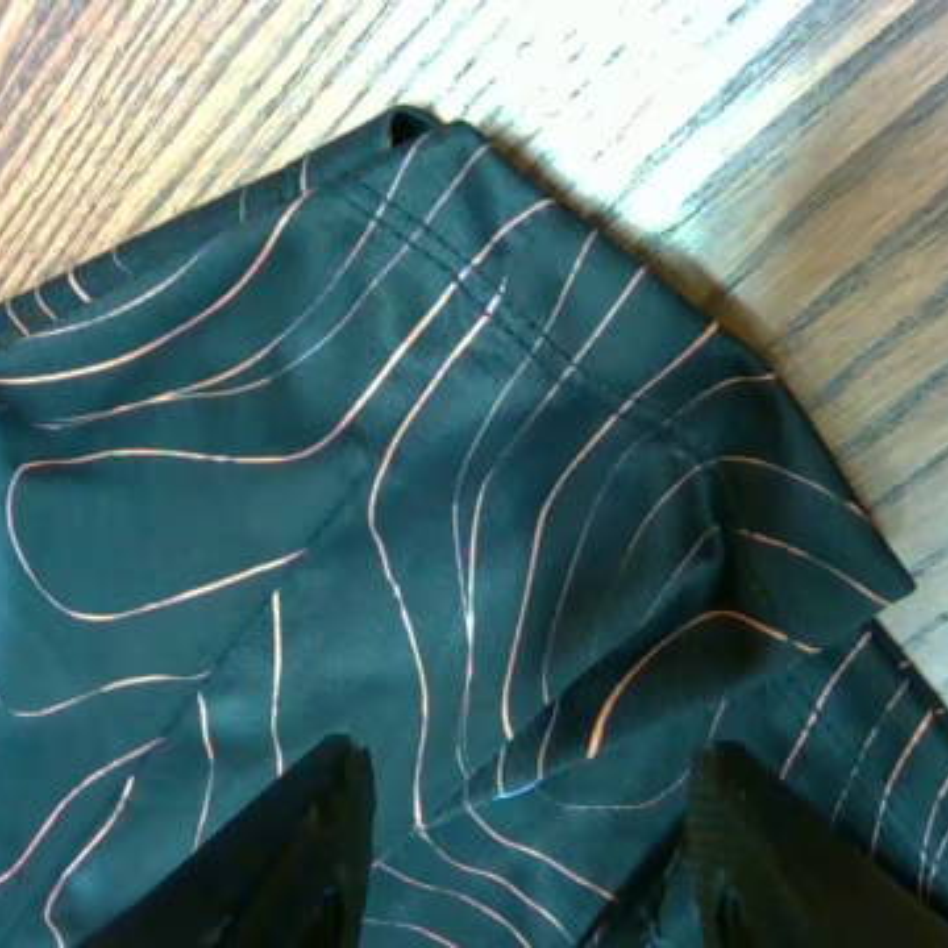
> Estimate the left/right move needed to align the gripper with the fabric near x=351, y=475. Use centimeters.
left 3.1
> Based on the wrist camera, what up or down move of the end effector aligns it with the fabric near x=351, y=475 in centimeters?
up 0.8
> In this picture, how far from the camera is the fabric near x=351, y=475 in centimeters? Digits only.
15.1
